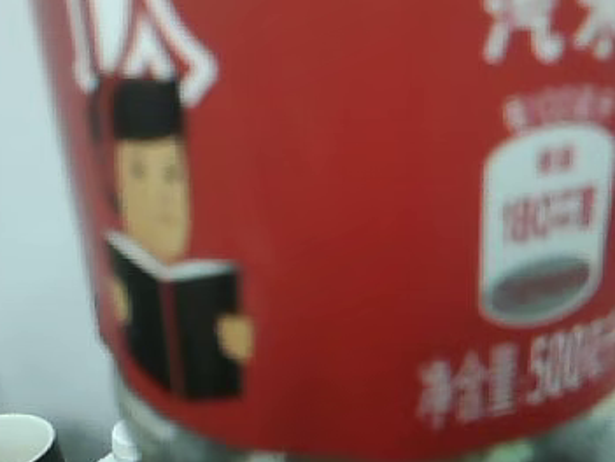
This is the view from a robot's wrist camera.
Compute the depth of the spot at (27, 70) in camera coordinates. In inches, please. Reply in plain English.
The spot at (27, 70) has a depth from the camera of 22.3 in.

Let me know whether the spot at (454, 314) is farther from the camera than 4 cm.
Yep

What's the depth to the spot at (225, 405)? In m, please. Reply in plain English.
In this image, the depth of the spot at (225, 405) is roughly 0.065 m.

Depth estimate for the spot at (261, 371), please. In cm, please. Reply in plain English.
The spot at (261, 371) is at a depth of 6.2 cm.

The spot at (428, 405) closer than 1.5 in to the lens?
Nope

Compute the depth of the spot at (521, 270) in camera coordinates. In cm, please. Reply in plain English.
From the viewpoint of this photo, the spot at (521, 270) is 6.1 cm away.

